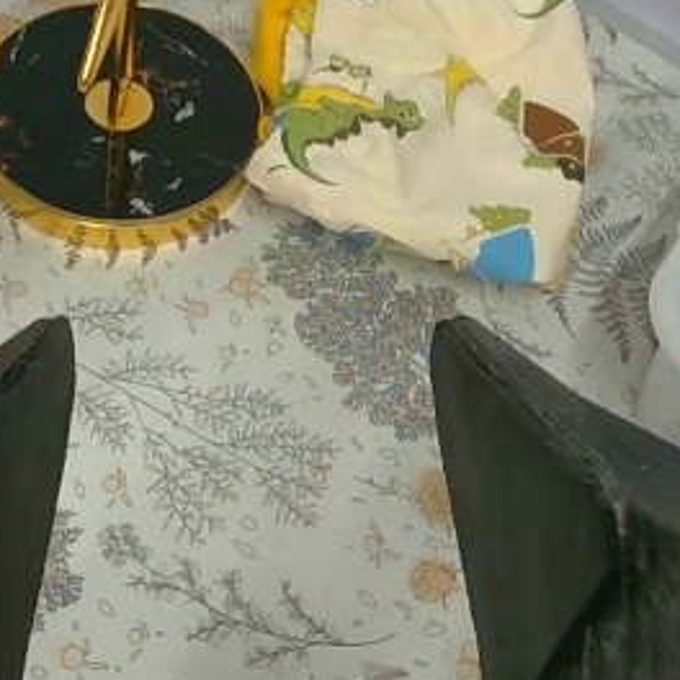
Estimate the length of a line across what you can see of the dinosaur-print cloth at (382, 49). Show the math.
Actual size ≈ 19.1 cm
Edges: (255, 29), (591, 82)
Size in pixels = √((591 - 255)² + (82 - 29)²) = 340 px
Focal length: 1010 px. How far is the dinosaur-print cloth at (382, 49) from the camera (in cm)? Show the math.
Distance = focal length × actual size / size in pixels = 1010 × 19.1 / 340 = 56.7 cm
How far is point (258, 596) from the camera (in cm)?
42.1
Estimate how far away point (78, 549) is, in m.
0.420
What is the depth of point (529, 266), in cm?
49.2
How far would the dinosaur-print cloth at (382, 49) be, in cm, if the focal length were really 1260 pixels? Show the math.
Distance = focal length × actual size / size in pixels = 1260 × 19.1 / 340 = 70.8 cm
